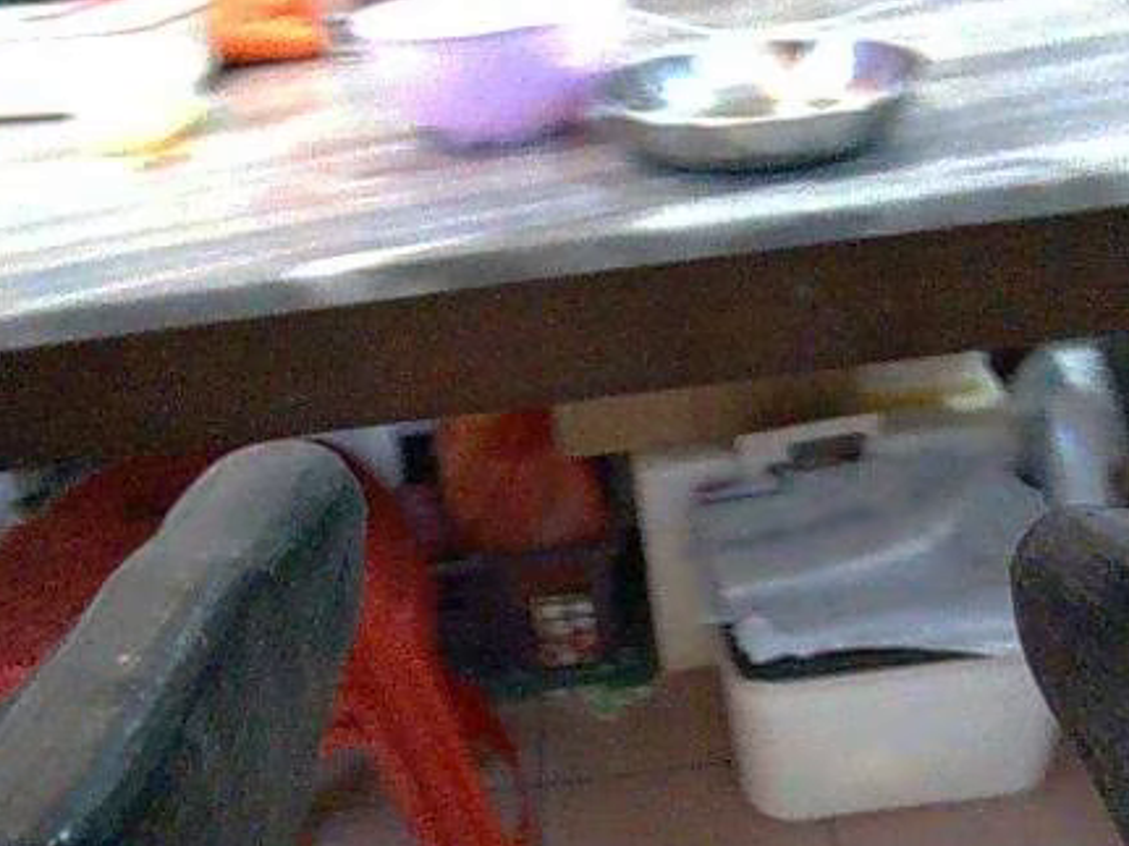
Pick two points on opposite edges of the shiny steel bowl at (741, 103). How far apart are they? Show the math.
Physical size ≈ 13.5 cm
Endpoints: (598, 103), (899, 103)
Size in pixels = 899 - 598 = 301 px
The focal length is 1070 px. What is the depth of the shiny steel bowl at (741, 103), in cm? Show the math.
Distance from the camera = focal length × physical size / size in pixels = 1070 × 13.5 / 301 = 48.0 cm
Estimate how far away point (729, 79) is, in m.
0.528
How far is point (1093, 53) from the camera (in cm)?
56.5
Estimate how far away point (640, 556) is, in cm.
115.9
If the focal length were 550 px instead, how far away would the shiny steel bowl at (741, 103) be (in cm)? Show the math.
Distance from the camera = focal length × physical size / size in pixels = 550 × 13.5 / 301 = 24.7 cm
